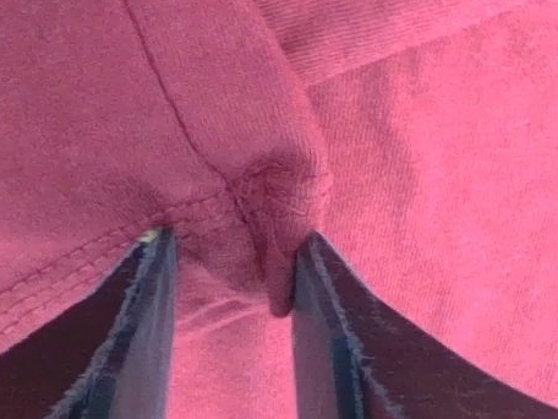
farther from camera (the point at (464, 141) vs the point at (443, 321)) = point at (443, 321)
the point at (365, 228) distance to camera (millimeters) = 152
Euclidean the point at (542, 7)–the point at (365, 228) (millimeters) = 51
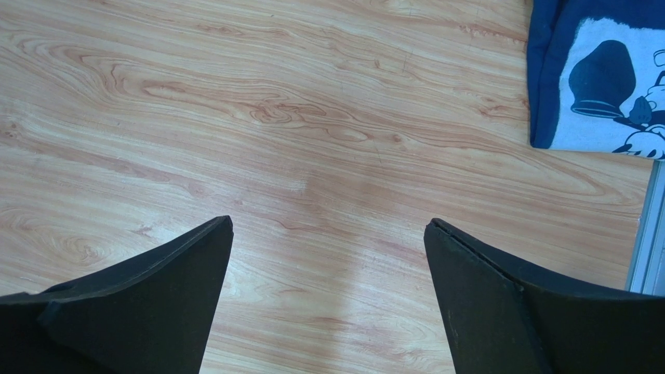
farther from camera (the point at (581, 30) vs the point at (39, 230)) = point at (39, 230)
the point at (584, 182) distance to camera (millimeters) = 347
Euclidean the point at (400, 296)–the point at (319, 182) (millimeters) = 148
